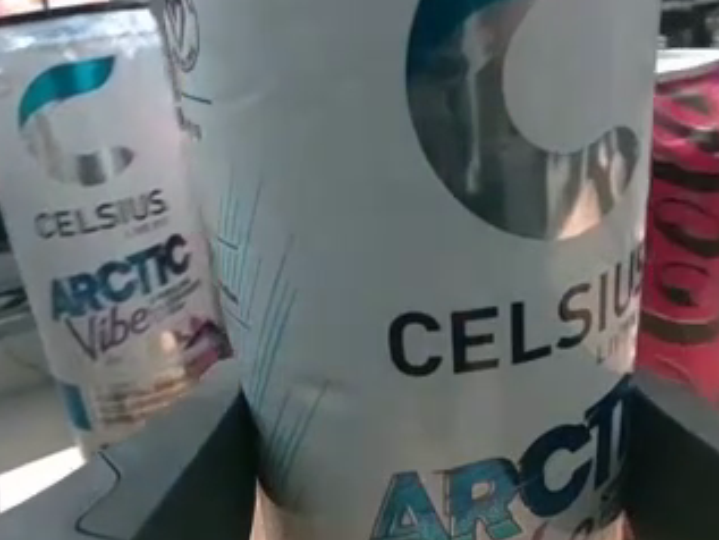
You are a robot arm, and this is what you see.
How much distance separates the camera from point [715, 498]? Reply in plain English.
About 0.074 metres.
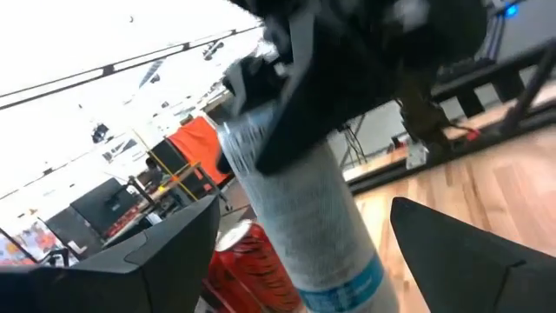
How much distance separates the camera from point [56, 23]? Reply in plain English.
About 2.773 metres.
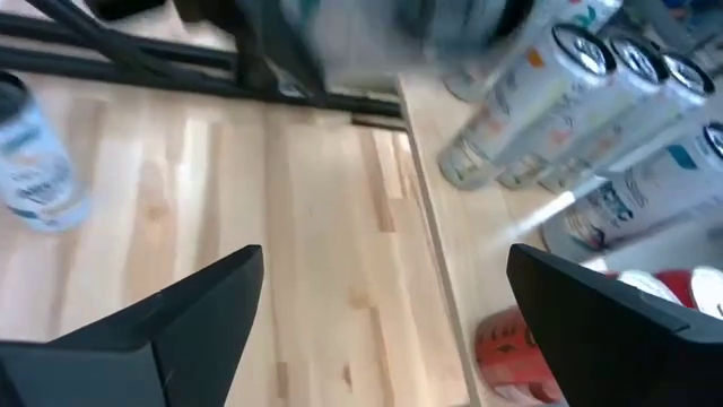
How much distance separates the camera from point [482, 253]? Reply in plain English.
About 0.331 metres.
